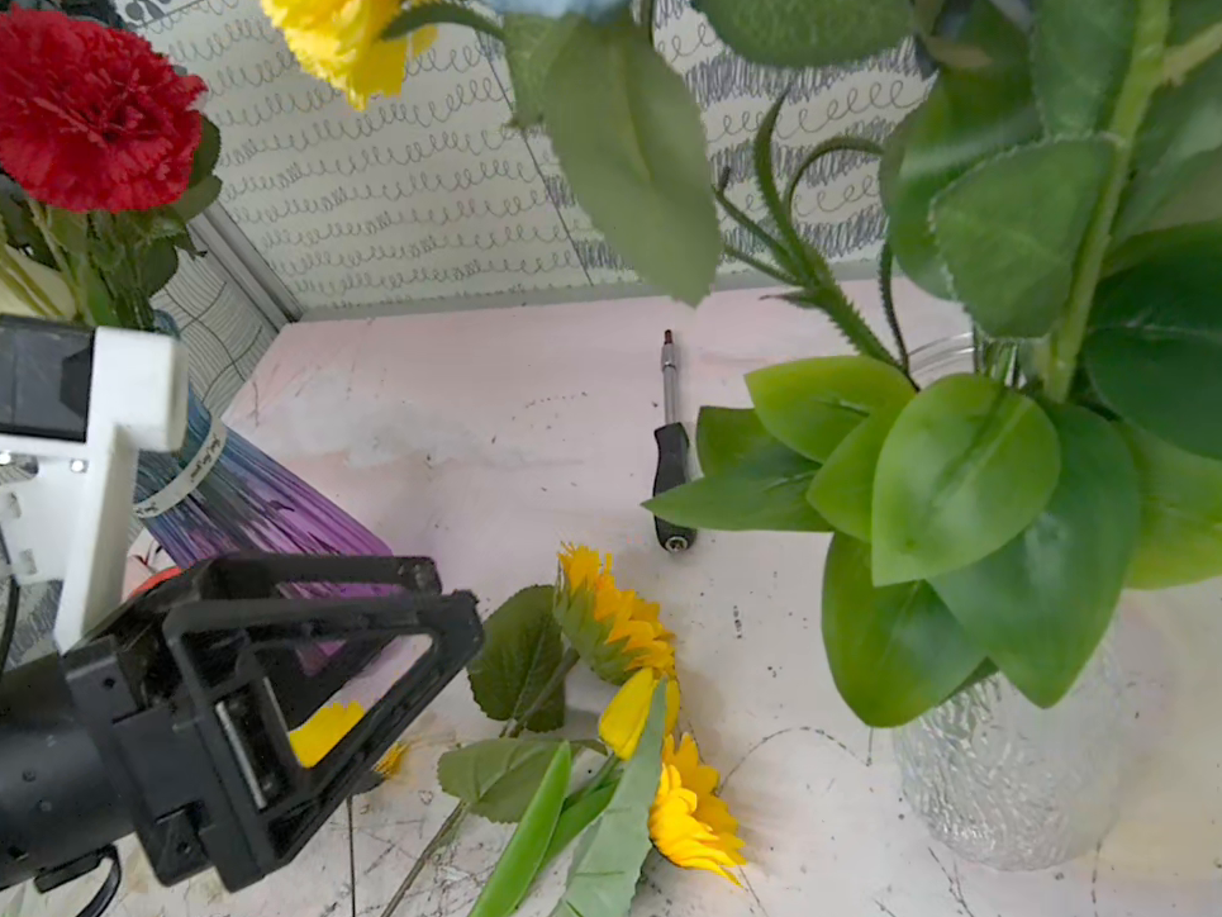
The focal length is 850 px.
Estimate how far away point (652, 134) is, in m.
0.151
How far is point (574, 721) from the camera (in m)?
0.467
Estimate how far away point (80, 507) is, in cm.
23.6
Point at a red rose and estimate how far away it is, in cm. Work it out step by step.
Position in the image: (82, 112)
Edge pixels: (56, 207), (107, 27)
Apparent size = sqrt((107 - 56)^2 + (207 - 27)^2) = 187 px
Real size: about 6.1 cm
Depth = focal length * real size / apparent size = 850 * 6.1 / 187 = 27.7 cm
